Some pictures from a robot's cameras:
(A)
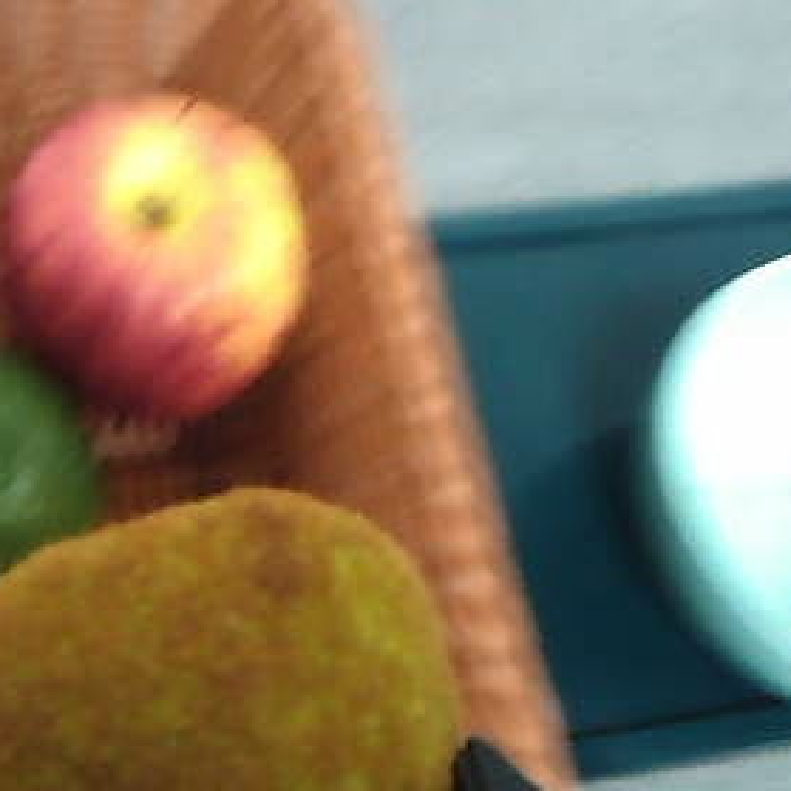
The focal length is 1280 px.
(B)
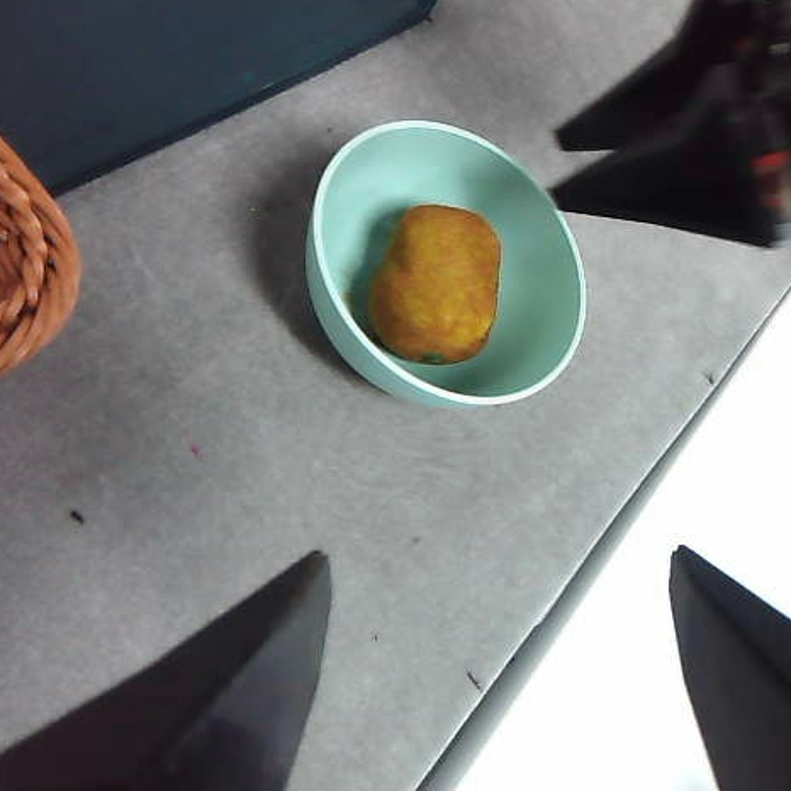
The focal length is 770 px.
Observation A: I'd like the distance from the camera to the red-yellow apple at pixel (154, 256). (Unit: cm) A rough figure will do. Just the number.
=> 27
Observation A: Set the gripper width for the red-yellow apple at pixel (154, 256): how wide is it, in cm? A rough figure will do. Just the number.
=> 7
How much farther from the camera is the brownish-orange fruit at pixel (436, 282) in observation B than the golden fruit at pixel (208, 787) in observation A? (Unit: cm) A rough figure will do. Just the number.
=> 21
